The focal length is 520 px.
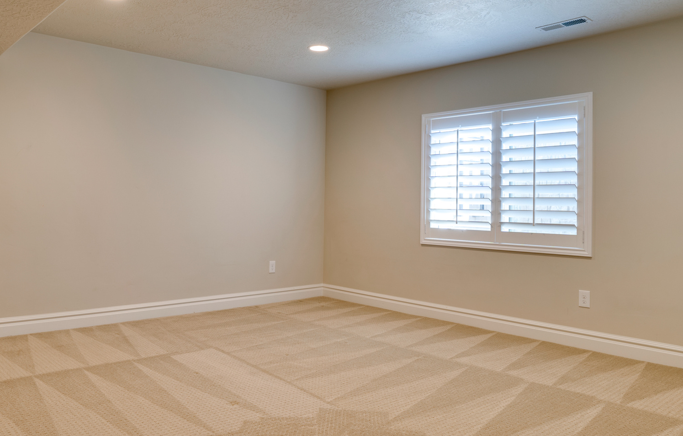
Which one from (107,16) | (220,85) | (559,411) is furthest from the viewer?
(220,85)

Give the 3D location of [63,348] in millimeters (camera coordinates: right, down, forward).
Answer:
(-1941, 912, 3448)

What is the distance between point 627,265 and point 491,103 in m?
1.66

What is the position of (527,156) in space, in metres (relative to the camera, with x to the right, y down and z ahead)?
(1.45, -0.48, 4.16)

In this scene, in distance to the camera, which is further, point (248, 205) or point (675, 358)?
point (248, 205)

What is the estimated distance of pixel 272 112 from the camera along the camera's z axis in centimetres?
535

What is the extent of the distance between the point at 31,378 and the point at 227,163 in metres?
2.68

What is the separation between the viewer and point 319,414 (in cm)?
252

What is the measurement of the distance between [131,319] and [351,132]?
2.92 m

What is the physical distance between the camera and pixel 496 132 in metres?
4.41

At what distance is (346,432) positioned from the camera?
2327mm

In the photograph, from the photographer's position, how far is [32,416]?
2.34 metres

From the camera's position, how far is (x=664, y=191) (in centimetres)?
361

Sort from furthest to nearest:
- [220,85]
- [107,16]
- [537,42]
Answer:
1. [220,85]
2. [537,42]
3. [107,16]

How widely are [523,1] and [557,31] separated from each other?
0.71 meters

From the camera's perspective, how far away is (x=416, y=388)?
2942 millimetres

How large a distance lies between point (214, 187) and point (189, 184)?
0.26m

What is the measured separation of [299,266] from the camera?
5.66 m

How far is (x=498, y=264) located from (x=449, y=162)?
39.4 inches

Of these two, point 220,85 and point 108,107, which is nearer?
point 108,107

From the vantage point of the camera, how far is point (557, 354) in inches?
148

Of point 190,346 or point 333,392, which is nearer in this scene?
point 333,392

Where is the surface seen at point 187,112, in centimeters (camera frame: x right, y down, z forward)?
(-142, -97, 468)
